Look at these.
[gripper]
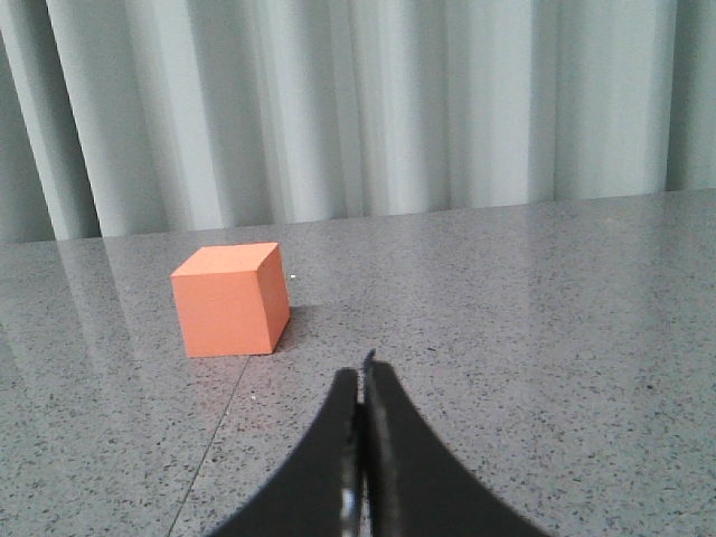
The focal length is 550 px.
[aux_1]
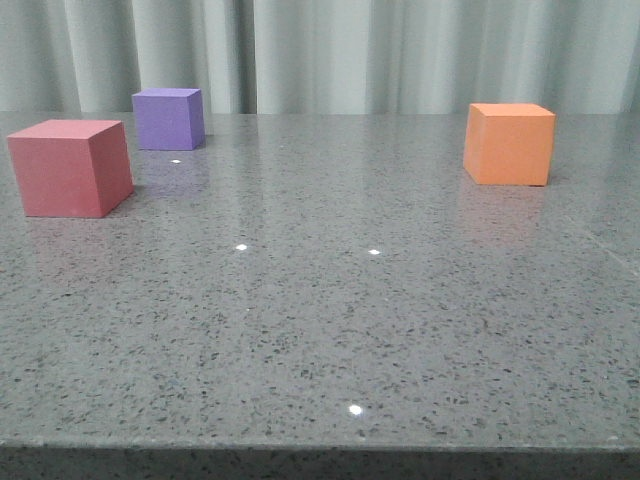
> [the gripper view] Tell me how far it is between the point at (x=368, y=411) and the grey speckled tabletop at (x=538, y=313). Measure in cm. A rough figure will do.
approx 34 cm
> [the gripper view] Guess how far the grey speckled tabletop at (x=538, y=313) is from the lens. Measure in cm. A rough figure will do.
I'd say 40 cm.
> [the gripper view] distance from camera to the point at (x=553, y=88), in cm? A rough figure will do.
Close to 67 cm.
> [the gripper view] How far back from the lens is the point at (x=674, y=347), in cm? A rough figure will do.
It's 34 cm away.
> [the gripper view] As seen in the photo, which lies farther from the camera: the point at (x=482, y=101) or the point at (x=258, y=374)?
The point at (x=482, y=101) is deeper.
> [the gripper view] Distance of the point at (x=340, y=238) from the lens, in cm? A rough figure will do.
I'd estimate 64 cm.
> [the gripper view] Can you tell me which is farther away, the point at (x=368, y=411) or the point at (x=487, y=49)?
The point at (x=487, y=49) lies farther out.
